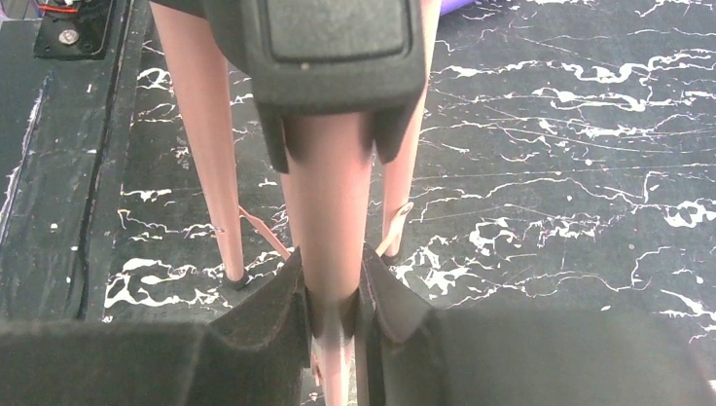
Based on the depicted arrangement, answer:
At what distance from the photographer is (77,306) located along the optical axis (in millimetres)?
329

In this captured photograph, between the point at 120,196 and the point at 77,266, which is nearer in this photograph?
the point at 77,266

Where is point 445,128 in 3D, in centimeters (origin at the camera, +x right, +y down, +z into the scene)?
(8.6, -7.5, 42.5)

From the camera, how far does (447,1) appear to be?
0.46 metres

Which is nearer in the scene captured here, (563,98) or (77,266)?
(77,266)

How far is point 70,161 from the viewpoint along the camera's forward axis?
37.8cm

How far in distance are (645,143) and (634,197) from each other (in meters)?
0.07

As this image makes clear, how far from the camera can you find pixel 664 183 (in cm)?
42.0

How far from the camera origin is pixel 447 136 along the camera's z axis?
421 mm

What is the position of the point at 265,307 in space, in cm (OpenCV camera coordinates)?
(-2.0, 2.3, 9.1)

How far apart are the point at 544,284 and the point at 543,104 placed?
194 millimetres

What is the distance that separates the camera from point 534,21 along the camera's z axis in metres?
0.50

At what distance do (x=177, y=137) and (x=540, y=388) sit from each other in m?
0.42

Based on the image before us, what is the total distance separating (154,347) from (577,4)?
0.61 metres

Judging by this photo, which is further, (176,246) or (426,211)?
(426,211)

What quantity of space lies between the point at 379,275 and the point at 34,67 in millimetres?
482

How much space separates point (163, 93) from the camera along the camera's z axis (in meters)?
0.41

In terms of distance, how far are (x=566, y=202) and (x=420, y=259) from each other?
0.15 meters

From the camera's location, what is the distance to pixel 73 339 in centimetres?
3.4

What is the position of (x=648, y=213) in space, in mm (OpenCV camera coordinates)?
(272, 10, 404)

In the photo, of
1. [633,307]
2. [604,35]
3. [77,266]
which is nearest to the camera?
[77,266]

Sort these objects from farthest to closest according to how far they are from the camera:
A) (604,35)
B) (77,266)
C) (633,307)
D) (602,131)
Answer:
(604,35)
(602,131)
(633,307)
(77,266)

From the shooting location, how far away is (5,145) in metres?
0.38
